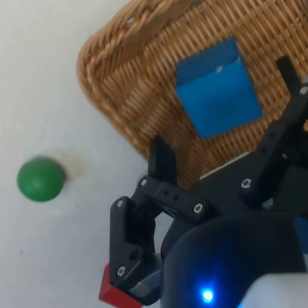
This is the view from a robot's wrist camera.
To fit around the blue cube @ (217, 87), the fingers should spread 0.051 metres.
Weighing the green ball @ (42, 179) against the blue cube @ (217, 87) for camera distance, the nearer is the blue cube.
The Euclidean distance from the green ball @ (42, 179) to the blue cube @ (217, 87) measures 0.198 metres.
